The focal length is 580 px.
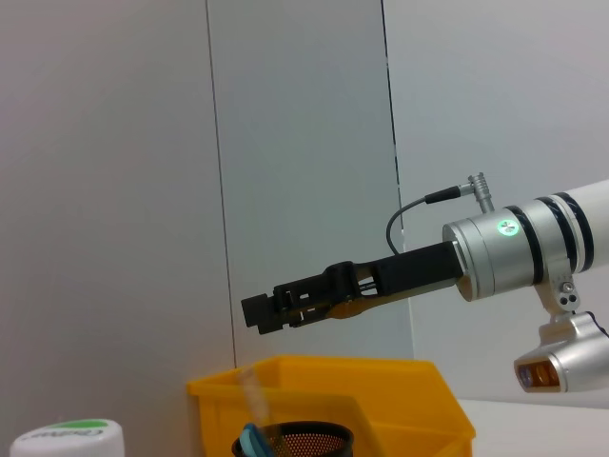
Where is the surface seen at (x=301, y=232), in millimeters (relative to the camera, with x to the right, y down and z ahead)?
(4, 3, 706)

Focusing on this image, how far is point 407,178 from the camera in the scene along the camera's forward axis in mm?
914

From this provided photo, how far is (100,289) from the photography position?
47.2 centimetres

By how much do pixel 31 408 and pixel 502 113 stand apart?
2.312ft

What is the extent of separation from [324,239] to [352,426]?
13.42 inches

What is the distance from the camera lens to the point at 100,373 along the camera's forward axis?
46.5 cm

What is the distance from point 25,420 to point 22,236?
13.0cm

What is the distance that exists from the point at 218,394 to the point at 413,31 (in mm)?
651

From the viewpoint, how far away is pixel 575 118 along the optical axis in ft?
2.579

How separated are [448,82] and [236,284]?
0.489 metres

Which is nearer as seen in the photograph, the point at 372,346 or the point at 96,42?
the point at 96,42

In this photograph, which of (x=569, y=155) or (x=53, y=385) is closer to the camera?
(x=53, y=385)

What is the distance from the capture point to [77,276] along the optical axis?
1.498 feet

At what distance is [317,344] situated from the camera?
708 millimetres

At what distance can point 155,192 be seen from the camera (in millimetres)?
529

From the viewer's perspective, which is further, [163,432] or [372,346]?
[372,346]

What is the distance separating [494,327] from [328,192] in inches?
12.48

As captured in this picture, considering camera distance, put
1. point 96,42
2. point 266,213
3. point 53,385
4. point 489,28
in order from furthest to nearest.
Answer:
point 489,28
point 266,213
point 96,42
point 53,385

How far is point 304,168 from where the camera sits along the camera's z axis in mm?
727

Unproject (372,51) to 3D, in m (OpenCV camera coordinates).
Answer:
(0.116, -0.278, 0.904)

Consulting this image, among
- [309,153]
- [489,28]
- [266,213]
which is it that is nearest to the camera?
[266,213]

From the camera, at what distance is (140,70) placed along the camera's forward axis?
1.740 feet

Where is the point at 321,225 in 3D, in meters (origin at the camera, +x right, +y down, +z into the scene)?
(0.030, -0.007, 0.742)
